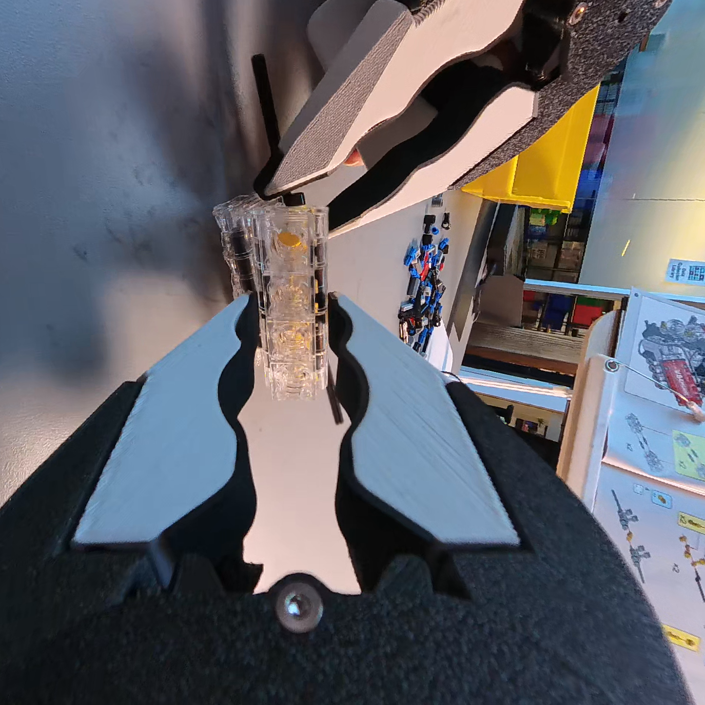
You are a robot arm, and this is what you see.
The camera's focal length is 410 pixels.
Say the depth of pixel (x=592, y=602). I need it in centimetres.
6.2 centimetres
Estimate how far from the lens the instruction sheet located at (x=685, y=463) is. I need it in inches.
16.0 inches
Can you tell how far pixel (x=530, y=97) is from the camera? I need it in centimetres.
16.0 centimetres
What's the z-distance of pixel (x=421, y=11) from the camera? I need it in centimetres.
11.4 centimetres
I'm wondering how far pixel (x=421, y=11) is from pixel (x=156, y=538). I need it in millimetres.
141 millimetres
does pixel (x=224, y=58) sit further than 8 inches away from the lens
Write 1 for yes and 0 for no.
0
